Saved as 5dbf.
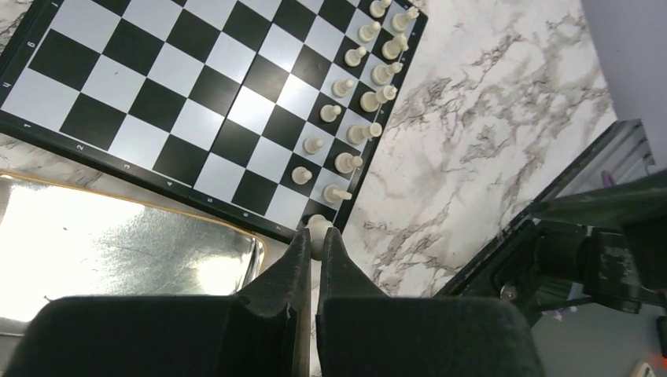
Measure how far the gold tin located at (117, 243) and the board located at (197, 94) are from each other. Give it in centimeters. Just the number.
13
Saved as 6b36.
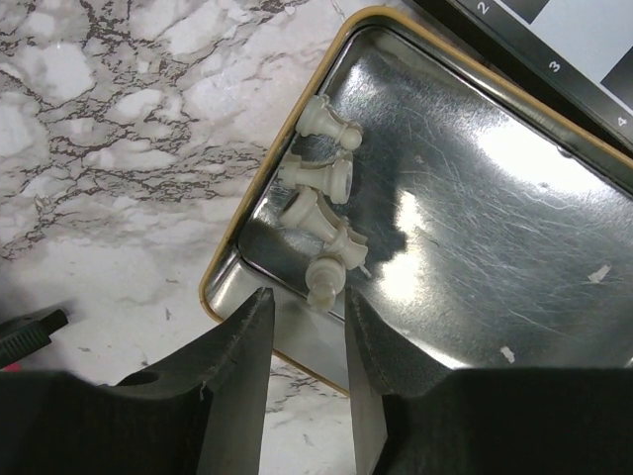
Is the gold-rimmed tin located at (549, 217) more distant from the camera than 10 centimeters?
Yes
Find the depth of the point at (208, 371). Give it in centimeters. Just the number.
8
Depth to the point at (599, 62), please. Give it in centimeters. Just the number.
14
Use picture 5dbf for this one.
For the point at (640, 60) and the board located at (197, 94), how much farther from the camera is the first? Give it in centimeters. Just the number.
25
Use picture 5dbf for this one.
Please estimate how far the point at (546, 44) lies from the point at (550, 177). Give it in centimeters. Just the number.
19
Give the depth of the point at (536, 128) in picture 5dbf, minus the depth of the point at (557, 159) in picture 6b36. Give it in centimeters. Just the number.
31
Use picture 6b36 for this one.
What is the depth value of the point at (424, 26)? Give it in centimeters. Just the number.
16
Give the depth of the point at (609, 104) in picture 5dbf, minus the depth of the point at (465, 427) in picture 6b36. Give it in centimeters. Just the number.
51
